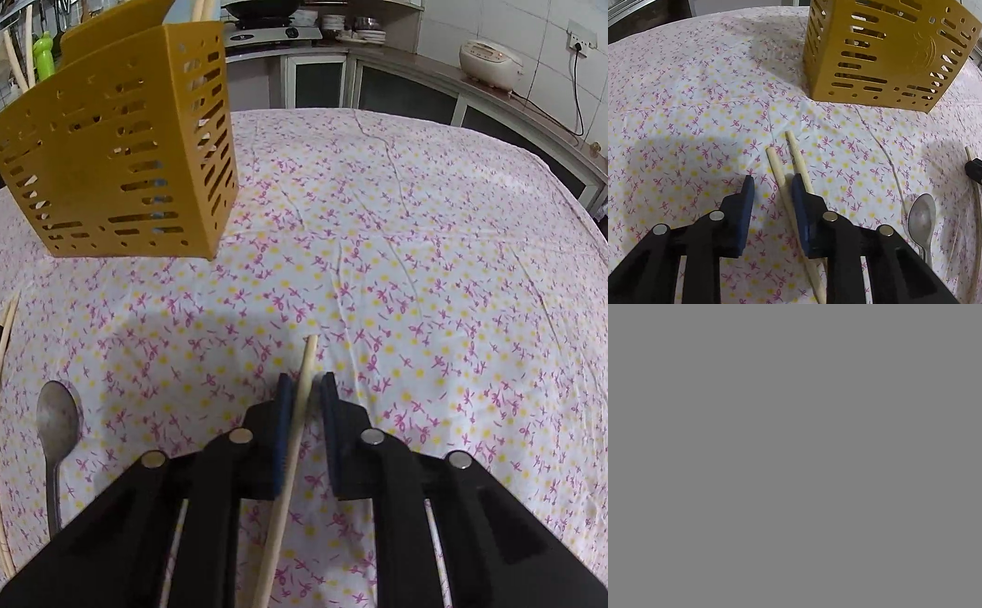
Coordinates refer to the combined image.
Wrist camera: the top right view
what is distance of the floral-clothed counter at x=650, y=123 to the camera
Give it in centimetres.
12.8
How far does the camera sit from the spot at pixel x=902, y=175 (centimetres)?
13.9
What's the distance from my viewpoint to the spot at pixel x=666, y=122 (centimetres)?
13.1
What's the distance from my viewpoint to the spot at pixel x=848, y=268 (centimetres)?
5.0
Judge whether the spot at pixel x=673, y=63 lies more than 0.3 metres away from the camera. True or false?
False.
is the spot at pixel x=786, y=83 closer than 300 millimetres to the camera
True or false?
True.
